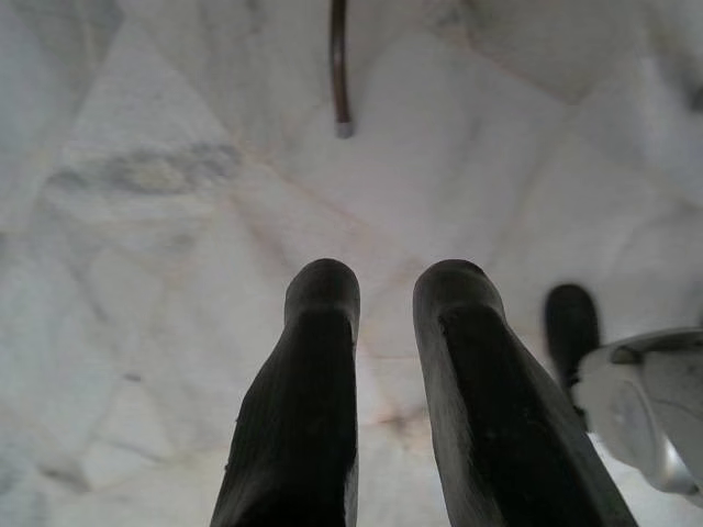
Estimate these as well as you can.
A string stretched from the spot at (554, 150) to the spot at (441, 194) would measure 15.6 centimeters.
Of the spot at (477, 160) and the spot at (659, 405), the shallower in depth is the spot at (659, 405).
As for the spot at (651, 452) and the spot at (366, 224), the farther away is the spot at (366, 224).
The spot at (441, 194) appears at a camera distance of 61.3 centimeters.
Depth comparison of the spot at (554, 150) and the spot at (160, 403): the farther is the spot at (160, 403).
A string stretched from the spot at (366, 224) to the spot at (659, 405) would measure 42.8 centimeters.
